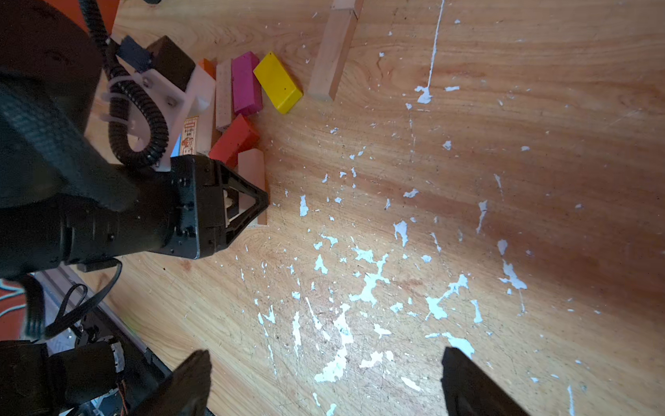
The surface at x=293, y=33 and the surface at x=293, y=73 sit about 4.4 cm from each other.
Comparing how far the surface at x=556, y=367 and the surface at x=293, y=33 are from the camera, the farther is the surface at x=293, y=33.
The distance separating the surface at x=614, y=363 and the surface at x=401, y=176 is roughly 17.0 cm.
The distance from the camera to the surface at x=614, y=363 is 16.0 cm.
The distance between the lens and the surface at x=401, y=176 is 22.5 cm.
